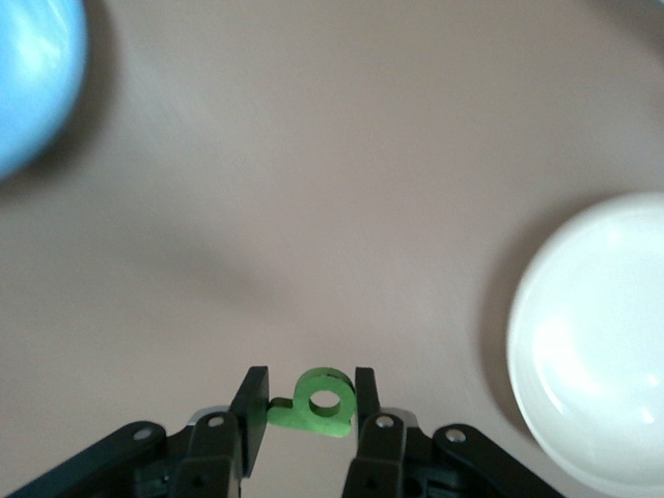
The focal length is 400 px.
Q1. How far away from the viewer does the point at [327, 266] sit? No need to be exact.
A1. About 0.27 m.

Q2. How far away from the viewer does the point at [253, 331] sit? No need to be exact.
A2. About 0.27 m.

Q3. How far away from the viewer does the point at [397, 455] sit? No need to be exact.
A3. About 0.10 m.

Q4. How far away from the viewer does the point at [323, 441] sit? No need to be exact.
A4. About 0.28 m.

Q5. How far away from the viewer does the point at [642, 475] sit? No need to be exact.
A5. About 0.27 m.

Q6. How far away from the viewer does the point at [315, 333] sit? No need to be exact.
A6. About 0.28 m.

